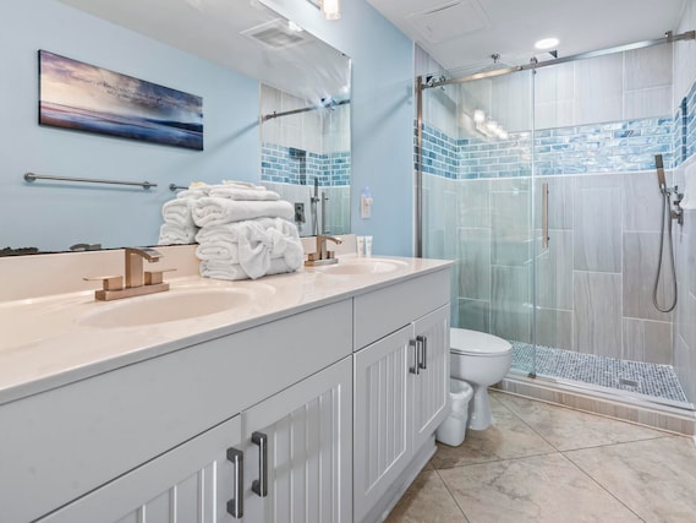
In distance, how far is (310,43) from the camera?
72.0 inches

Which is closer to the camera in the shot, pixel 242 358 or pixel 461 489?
pixel 242 358

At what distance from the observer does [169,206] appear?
1.27 metres

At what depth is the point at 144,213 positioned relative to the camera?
3.99 ft

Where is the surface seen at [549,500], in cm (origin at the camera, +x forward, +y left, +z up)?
(151, -76, -90)

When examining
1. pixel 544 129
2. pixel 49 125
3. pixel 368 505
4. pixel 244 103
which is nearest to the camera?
pixel 49 125

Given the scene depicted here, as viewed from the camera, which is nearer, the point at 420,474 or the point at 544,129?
the point at 420,474

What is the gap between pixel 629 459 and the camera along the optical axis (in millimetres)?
1743

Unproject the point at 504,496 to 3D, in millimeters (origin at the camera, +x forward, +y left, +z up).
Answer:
(1545, -602, -901)

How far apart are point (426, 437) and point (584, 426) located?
101 cm

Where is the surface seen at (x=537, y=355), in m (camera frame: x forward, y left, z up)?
(2.81, -1.33, -0.66)

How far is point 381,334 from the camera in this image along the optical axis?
1283mm

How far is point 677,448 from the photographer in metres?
1.81

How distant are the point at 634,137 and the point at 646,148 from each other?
11 cm

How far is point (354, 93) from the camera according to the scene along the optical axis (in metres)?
2.10

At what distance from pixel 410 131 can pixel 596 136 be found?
53.8 inches

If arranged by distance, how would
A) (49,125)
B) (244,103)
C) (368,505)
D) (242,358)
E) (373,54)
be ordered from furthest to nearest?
(373,54) > (244,103) > (368,505) > (49,125) > (242,358)

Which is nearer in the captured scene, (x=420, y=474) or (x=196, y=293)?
(x=196, y=293)

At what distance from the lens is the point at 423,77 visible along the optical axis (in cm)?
270

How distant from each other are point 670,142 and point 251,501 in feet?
10.3

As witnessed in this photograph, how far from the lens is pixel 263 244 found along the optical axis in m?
1.28

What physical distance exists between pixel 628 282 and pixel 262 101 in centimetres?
268

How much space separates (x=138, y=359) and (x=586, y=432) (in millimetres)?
2138
